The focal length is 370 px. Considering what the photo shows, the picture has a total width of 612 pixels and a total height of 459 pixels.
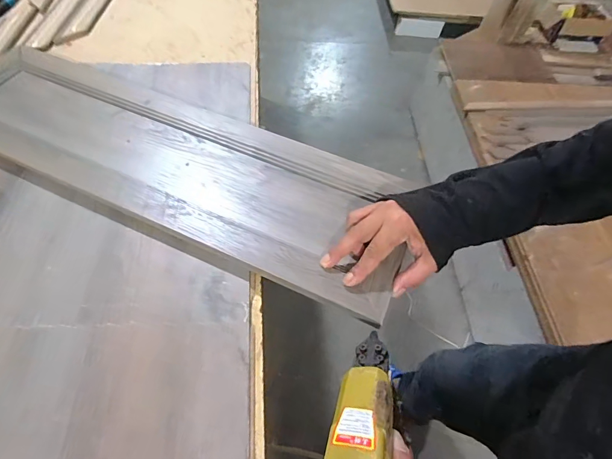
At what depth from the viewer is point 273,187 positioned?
0.466 meters

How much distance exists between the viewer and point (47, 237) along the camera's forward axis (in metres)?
0.397

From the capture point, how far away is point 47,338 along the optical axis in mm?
343

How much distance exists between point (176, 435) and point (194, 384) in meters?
0.044

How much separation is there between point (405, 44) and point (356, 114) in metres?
0.732

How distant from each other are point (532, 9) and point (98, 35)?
1.922 m

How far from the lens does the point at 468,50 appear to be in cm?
168.3

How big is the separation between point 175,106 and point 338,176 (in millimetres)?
259

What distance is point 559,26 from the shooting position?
176.9 centimetres

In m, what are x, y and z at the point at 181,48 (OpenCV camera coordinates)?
(-0.220, -0.317, 0.626)

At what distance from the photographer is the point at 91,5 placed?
0.660m

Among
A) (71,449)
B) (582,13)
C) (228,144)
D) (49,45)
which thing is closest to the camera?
(71,449)

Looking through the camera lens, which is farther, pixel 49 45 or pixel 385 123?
pixel 385 123

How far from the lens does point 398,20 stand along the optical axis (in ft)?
7.423

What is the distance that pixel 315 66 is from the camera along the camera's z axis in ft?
6.597

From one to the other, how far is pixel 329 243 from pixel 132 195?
0.792 ft

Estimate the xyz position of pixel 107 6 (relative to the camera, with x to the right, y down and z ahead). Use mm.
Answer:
(-379, -424, 668)

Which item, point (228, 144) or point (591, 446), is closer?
point (591, 446)

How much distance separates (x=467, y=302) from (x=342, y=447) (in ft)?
4.062

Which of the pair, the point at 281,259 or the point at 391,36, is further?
the point at 391,36

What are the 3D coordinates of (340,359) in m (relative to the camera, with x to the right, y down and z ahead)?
(0.105, 0.419, 1.197)

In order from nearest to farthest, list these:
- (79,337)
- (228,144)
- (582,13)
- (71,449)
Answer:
(71,449)
(79,337)
(228,144)
(582,13)

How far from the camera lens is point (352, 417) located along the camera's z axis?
272mm
